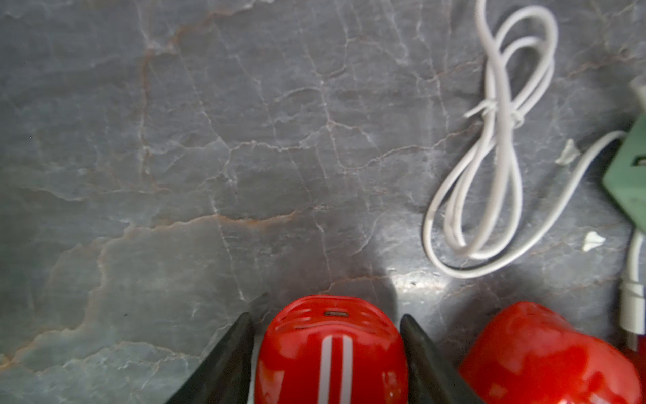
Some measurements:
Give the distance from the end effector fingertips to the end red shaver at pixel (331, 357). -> The gap from the gripper tips to the end red shaver at pixel (331, 357) is around 1.0 inches.
